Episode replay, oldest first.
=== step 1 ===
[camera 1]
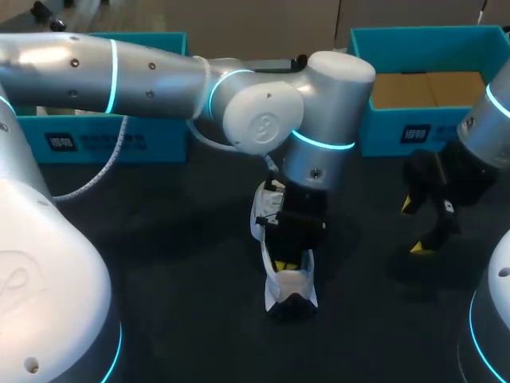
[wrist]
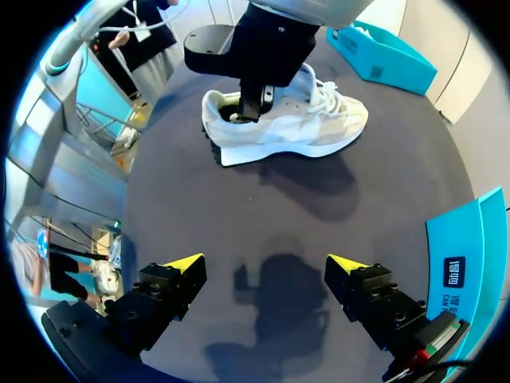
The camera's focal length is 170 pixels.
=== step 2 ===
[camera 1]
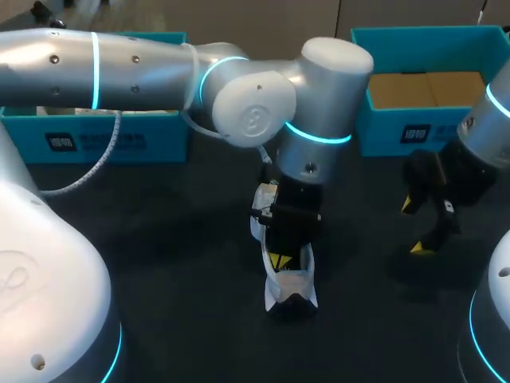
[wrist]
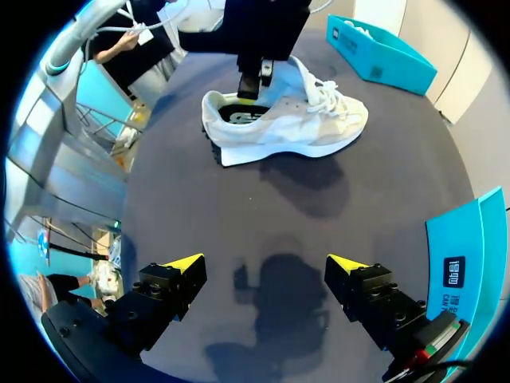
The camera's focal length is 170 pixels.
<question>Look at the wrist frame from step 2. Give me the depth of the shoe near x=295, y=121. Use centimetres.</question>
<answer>21.0</answer>
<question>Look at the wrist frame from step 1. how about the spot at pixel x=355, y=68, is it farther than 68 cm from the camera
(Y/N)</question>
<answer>N</answer>
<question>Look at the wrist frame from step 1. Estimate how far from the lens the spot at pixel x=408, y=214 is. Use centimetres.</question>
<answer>22.5</answer>
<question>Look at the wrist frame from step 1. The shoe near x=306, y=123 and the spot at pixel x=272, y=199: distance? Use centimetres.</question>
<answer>12.5</answer>
